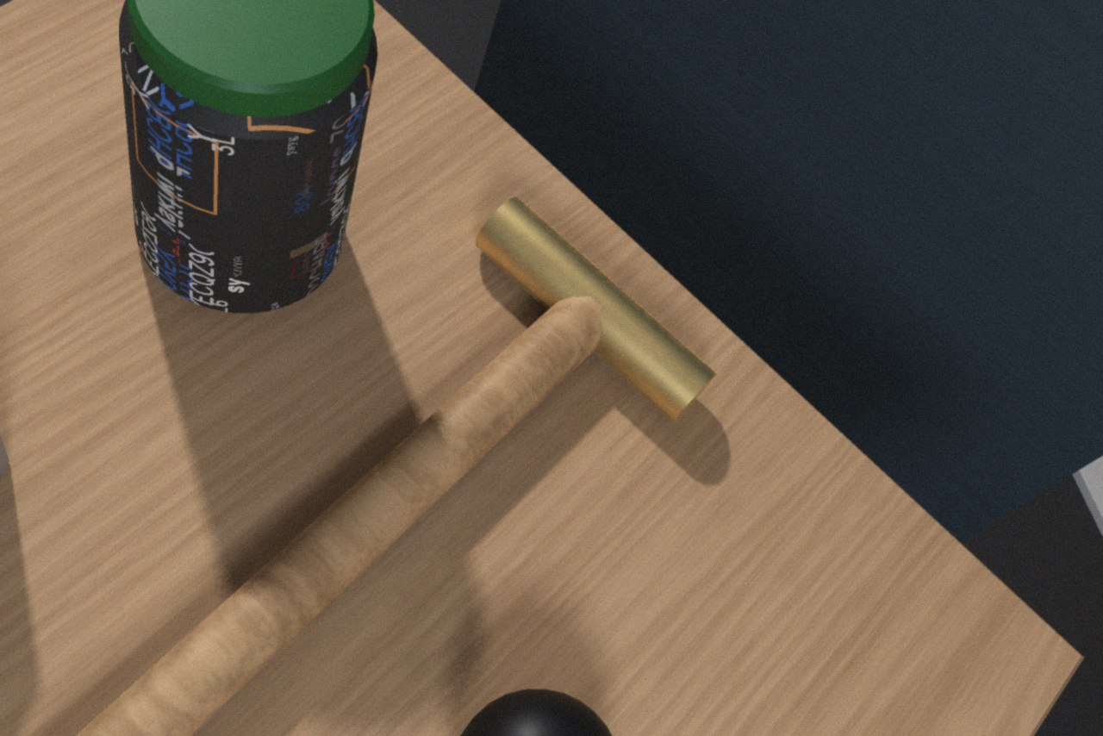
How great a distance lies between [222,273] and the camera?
44.2 cm

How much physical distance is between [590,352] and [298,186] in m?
0.14

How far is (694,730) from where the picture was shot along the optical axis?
0.44m

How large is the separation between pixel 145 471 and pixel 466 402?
0.12 meters

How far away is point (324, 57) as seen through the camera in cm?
37.0

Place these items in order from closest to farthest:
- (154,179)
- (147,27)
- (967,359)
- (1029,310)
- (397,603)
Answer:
(147,27) → (154,179) → (397,603) → (1029,310) → (967,359)

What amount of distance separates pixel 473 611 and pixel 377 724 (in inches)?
2.07

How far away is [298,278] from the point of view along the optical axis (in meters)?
0.46

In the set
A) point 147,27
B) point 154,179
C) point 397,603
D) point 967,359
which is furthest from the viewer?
point 967,359

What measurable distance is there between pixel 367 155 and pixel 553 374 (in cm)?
13.3

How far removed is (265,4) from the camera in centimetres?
37.3

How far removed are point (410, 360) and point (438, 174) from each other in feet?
0.30

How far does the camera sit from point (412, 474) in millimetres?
434

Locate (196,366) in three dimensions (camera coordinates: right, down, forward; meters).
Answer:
(-0.134, 0.000, 0.460)

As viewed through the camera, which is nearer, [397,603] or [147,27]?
[147,27]

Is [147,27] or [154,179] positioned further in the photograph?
[154,179]

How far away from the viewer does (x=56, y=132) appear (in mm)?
490

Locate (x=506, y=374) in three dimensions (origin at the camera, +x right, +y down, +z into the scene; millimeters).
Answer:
(-17, 2, 462)

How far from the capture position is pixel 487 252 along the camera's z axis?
1.652 feet

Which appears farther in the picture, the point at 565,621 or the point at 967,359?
the point at 967,359

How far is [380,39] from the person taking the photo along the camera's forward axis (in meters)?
0.55

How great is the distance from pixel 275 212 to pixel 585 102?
545 millimetres

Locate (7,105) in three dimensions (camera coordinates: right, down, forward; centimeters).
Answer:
(-21.9, -10.6, 49.0)
